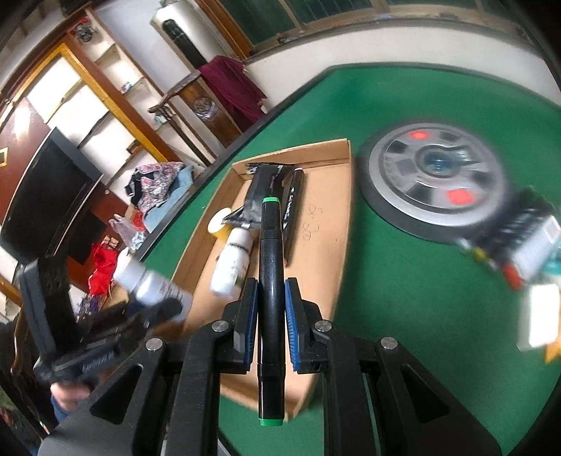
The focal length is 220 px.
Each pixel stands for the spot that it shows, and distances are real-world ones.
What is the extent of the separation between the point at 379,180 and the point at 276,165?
5.33 inches

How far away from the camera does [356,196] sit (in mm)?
230

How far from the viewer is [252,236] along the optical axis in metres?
0.24

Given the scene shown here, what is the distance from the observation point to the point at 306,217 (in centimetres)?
24.4

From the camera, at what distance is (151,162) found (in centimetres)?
160.7

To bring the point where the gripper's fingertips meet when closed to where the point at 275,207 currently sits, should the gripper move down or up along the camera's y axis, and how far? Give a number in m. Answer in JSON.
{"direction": "up", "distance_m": 0.053}

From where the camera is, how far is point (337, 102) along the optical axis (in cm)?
38.4

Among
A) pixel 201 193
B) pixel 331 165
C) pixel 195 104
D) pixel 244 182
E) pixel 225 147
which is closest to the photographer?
pixel 331 165

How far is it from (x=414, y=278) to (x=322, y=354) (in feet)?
0.43

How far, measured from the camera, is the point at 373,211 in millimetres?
207

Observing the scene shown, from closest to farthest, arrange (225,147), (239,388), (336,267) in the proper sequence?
(239,388) < (336,267) < (225,147)

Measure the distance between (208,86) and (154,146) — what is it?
2.893ft

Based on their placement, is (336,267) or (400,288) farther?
(336,267)

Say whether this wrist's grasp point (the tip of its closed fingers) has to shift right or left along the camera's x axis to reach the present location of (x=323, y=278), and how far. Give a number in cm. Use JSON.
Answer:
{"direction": "right", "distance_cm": 4.8}

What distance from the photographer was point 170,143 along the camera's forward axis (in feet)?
5.32

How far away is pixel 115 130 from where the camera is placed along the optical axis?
51.67 inches

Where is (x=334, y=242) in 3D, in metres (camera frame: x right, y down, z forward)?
(0.064, 0.011, 0.210)

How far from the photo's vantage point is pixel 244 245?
0.752 ft

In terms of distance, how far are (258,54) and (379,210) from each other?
1780 mm

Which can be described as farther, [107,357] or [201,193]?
[201,193]

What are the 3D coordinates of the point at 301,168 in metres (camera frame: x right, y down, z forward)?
(0.043, -0.088, 0.293)

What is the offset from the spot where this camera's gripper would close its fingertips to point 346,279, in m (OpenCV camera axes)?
(0.068, 0.006, 0.054)

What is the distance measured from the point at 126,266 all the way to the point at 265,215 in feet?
0.43

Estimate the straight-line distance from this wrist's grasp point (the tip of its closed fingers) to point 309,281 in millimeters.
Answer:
80

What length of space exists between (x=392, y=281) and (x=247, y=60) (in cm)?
196.9

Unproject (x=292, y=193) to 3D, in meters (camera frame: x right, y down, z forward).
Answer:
(0.027, -0.046, 0.258)

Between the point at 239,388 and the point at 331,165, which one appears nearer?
the point at 239,388
